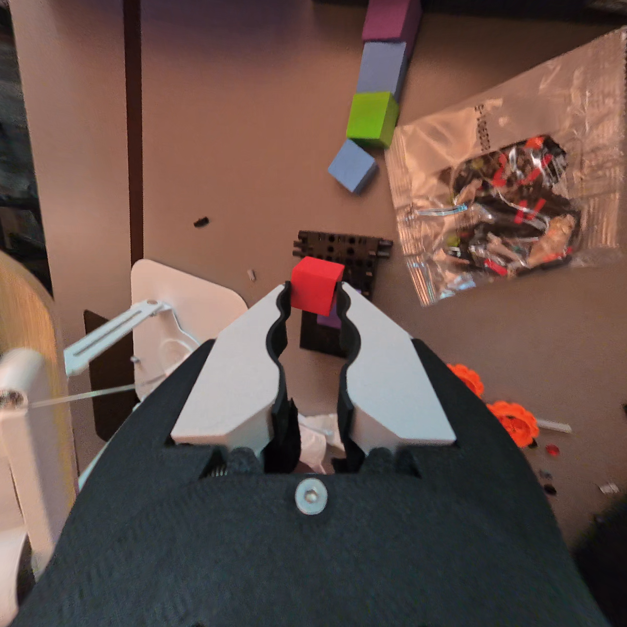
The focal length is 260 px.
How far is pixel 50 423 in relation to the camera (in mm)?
151

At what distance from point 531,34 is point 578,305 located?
0.170m

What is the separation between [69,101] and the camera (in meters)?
0.280

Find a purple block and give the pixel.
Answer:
(328,319)

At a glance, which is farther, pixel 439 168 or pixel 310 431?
pixel 310 431

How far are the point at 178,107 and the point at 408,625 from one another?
0.338 metres

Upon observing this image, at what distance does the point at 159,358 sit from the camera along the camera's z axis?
1.091ft

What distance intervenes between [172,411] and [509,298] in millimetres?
227

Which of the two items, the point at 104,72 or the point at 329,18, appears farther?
the point at 104,72

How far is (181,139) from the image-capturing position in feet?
0.818

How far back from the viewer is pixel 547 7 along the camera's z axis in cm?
14.0

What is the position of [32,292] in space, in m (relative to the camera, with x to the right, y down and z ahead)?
(-0.140, -0.010, 0.131)

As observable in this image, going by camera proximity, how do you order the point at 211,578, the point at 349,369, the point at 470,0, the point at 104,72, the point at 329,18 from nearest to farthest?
the point at 211,578, the point at 349,369, the point at 470,0, the point at 329,18, the point at 104,72

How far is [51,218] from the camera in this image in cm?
34.4

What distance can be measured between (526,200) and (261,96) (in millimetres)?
212

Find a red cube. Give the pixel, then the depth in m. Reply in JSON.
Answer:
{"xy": [315, 285], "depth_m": 0.142}

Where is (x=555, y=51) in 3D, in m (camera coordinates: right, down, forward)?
(0.140, -0.152, 0.153)

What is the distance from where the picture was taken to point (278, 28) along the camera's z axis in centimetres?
19.6

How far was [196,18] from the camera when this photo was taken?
213mm
